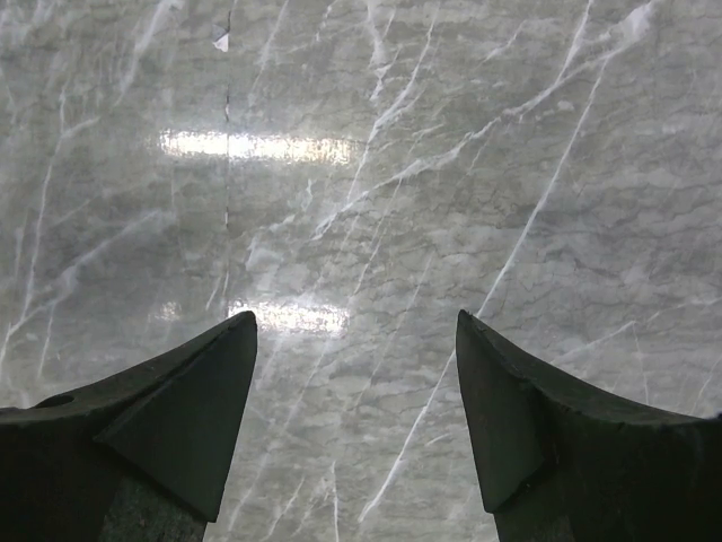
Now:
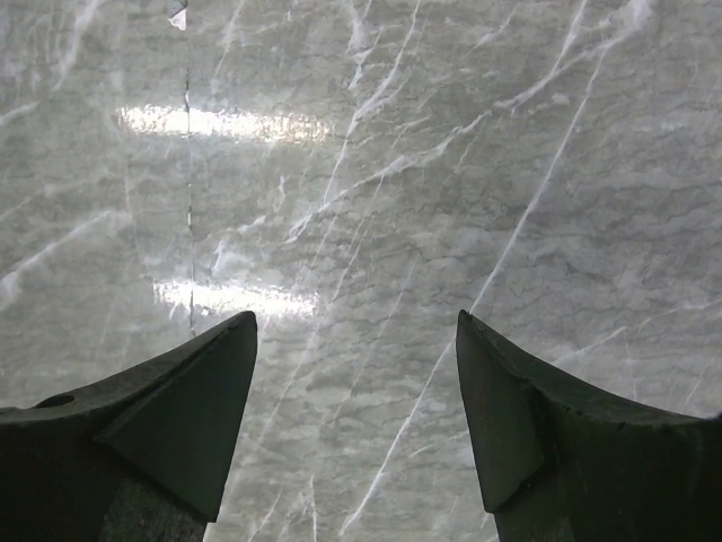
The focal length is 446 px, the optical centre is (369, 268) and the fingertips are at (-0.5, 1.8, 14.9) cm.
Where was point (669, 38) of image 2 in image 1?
[667, 48]
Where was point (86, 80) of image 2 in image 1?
[141, 97]
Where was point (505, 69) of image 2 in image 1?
[513, 80]
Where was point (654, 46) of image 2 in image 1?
[653, 56]
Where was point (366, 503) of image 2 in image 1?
[384, 490]
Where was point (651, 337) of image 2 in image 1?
[661, 332]
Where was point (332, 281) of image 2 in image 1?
[354, 275]
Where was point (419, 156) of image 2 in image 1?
[434, 159]
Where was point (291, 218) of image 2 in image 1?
[317, 217]
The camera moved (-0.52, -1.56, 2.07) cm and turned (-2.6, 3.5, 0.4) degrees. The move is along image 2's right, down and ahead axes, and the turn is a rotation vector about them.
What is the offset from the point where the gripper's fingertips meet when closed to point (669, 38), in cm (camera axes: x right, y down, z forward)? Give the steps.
Same point in image 1: (667, 48)
Lens distortion: small
With the camera's turn undone = (667, 48) rotated by (2.6, -3.5, -0.4) degrees = (634, 29)
Parallax in x = 634 - 669 = -35 px
Pixels from centre = 634 - 369 = 265 px
Depth = (focal length * move right - pixels from centre * move ahead) / parallax = (446 * (-0.52) - 265 * 2.07) / (-35) = (-231.92 - 548.55) / (-35) = -780.47 / (-35) = 22.3 cm
Right of the camera ≈ 15.2 cm
Down from the camera ≈ -11.7 cm
Offset = (right, down, depth) - fingertips = (15.2, -11.7, 22.3) - (-0.5, 1.8, 14.9) = (15.7, -13.5, 7.4) cm
Would closing now pinch that exact spot? no
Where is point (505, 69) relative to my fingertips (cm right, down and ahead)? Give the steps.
Same point in image 1: (513, 80)
Lens distortion: small
With the camera's turn undone = (513, 80) rotated by (2.6, -3.5, -0.4) degrees = (485, 58)
Parallax in x = 485 - 505 = -20 px
Pixels from centre = 485 - 369 = 116 px
Depth = (focal length * move right - pixels from centre * move ahead) / parallax = (446 * (-0.52) - 116 * 2.07) / (-20) = (-231.92 - 240.12) / (-20) = -472.04 / (-20) = 23.6 cm
Right of the camera ≈ 7.3 cm
Down from the camera ≈ -10.7 cm
Offset = (right, down, depth) - fingertips = (7.3, -10.7, 23.6) - (-0.5, 1.8, 14.9) = (7.8, -12.5, 8.7) cm
Would closing now pinch that exact spot? no
